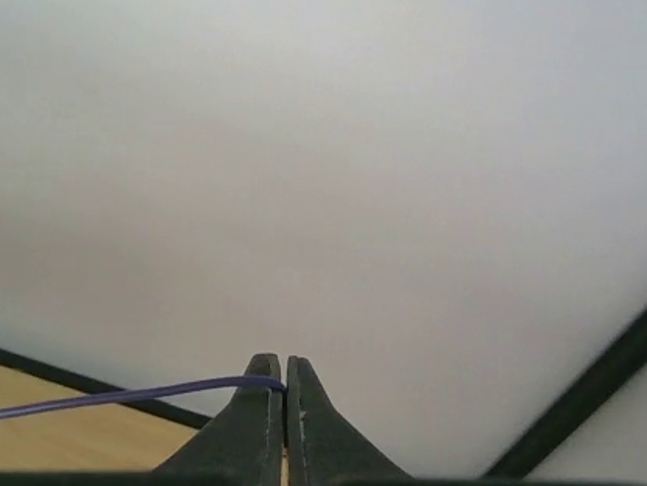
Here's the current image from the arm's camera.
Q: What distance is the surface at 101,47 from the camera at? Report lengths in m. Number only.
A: 0.526
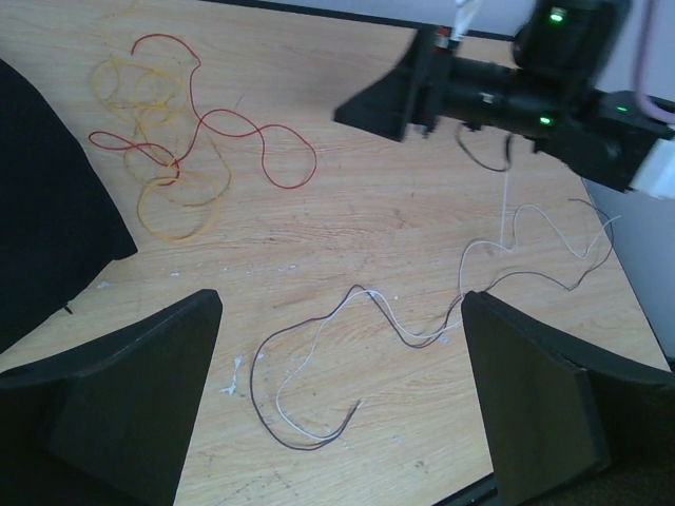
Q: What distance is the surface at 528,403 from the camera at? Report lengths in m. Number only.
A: 0.095
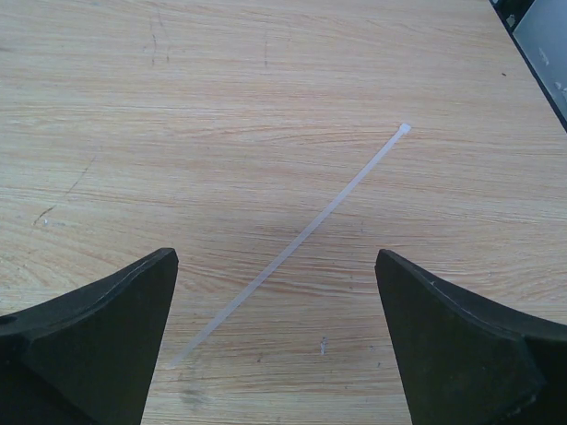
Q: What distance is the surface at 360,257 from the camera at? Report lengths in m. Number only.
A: 0.235
